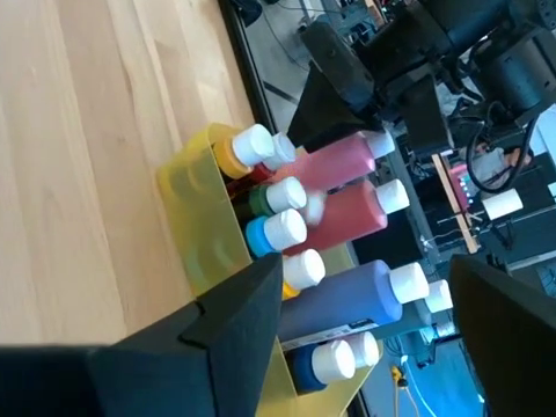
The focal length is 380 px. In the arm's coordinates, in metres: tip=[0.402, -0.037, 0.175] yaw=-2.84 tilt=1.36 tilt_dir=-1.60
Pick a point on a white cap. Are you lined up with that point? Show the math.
White cap: pixel (410, 287)
Spot straight below the gripper: (20, 403)
Gap right in the picture: about 0.151 m
Gap up in the picture: about 0.100 m
Picture right, in the arm's axes = (cos(yaw), sin(yaw)) = (cos(-2.84), sin(-2.84)) = (-0.955, -0.297)
Picture up, in the arm's axes = (-sin(yaw), cos(yaw)) = (0.297, -0.955)
Move = gap right * picture right + gap up * picture up = 0.151 * (-0.955, -0.297) + 0.100 * (0.297, -0.955) = (-0.115, -0.140) m
Target = tip + move = (0.402, -0.037) + (-0.115, -0.140) = (0.287, -0.177) m
Distance to move = sqrt((-0.115)^2 + (-0.140)^2) = 0.181 m
Lined up (within 0.02 m)? 0.181 >= 0.02, so no
